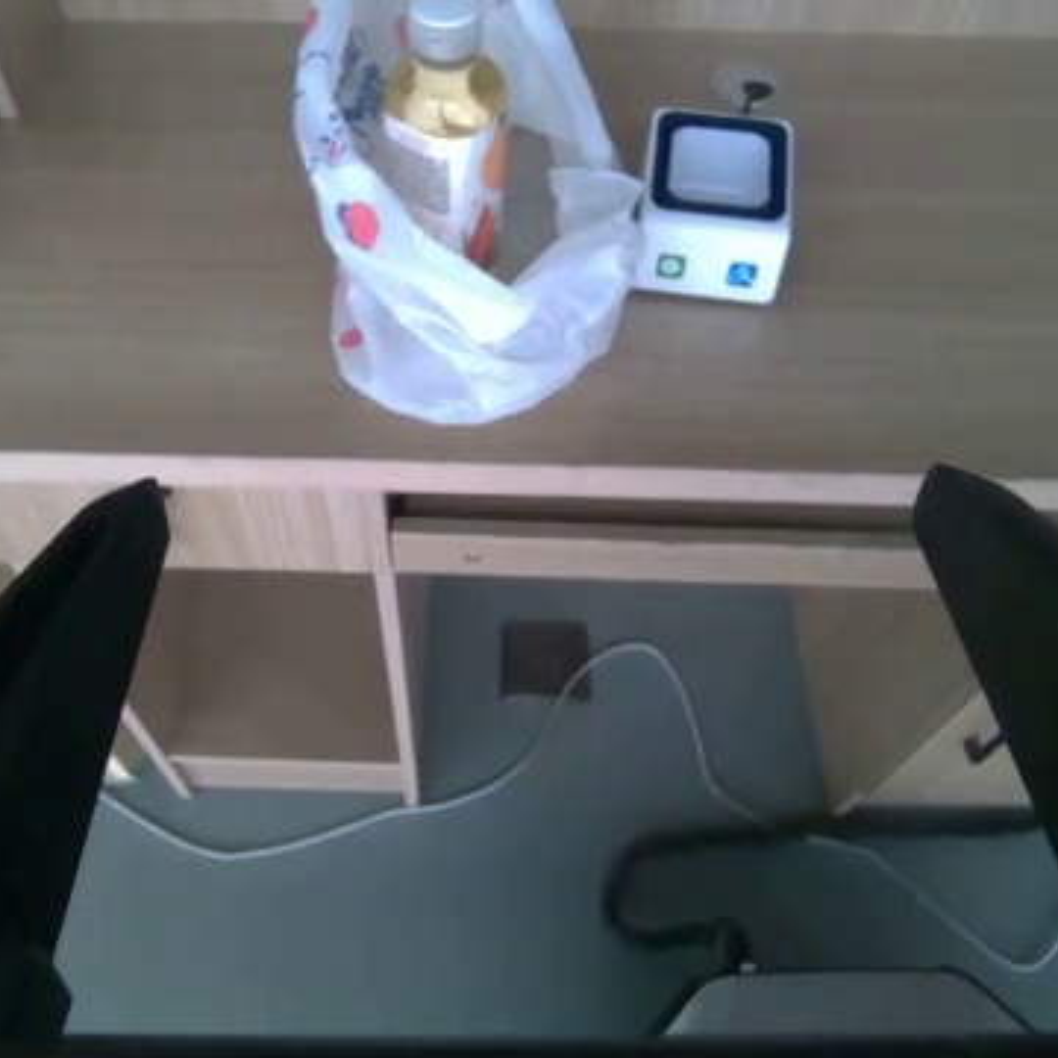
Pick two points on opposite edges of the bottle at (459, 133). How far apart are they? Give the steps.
Actual span ≈ 6.6 cm
Edge pixels: (386, 133), (504, 133)
Span in pixels = 504 - 386 = 118 px
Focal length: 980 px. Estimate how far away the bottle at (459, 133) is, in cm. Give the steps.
Distance = focal length * actual span / span in pixels = 980 * 6.6 / 118 = 54.8 cm
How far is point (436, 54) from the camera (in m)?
0.503
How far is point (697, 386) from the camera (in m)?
0.591
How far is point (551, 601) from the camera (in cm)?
133.5
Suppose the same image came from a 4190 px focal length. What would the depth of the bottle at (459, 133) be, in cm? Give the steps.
Distance = focal length * actual span / span in pixels = 4190 * 6.6 / 118 = 234.4 cm
